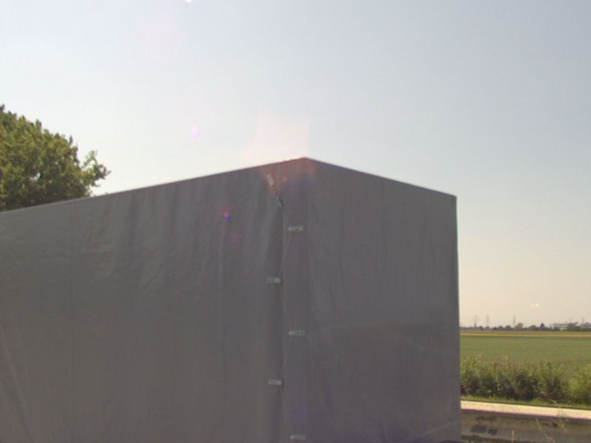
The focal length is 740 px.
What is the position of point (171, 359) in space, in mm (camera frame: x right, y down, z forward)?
(-556, 600, 3268)

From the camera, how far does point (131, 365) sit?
133 inches

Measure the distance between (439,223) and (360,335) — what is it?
0.92 metres

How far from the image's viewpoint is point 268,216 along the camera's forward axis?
299 cm

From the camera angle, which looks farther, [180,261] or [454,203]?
[454,203]

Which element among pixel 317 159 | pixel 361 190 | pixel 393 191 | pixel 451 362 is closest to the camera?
pixel 317 159

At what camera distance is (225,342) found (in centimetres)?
307

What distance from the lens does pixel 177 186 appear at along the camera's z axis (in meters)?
3.34

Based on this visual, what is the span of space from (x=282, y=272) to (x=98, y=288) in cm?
117

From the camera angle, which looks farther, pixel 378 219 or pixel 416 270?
pixel 416 270

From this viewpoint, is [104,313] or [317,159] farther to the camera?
[104,313]

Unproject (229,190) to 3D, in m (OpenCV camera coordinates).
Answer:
(-0.27, -0.13, 3.15)

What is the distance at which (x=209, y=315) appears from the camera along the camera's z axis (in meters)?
3.13

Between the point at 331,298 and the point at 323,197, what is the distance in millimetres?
385

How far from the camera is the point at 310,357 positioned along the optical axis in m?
2.80

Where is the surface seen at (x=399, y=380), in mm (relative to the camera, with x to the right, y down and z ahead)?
(472, 696, 3322)

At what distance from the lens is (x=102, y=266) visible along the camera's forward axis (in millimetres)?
3630

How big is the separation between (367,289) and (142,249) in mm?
1065

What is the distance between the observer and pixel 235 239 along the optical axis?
3.08 meters

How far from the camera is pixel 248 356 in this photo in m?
3.00

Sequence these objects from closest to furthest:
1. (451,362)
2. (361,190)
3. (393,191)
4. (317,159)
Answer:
1. (317,159)
2. (361,190)
3. (393,191)
4. (451,362)

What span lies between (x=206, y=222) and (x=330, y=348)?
2.53 feet

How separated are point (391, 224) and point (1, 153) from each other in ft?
113
